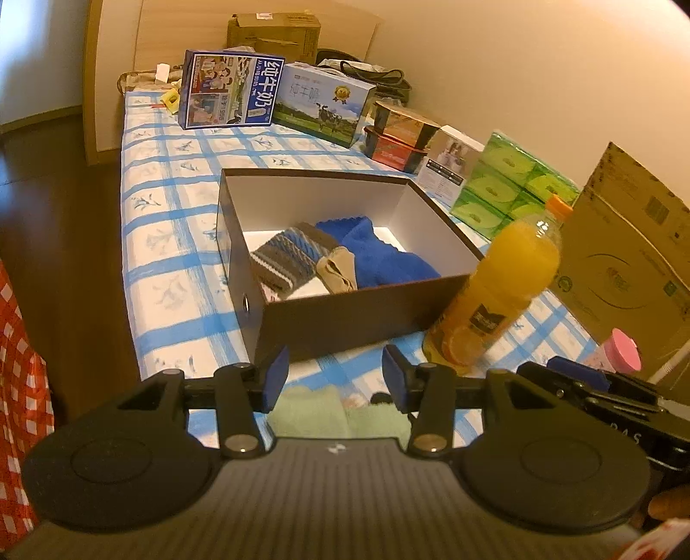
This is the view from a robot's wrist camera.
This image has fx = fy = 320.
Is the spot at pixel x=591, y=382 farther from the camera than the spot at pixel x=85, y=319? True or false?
False.

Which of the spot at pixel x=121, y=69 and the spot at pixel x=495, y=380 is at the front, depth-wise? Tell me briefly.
Closer: the spot at pixel x=495, y=380

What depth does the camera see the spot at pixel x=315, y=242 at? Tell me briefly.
It's roughly 0.501 meters from the lens.

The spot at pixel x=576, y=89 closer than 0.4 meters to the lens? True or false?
False.

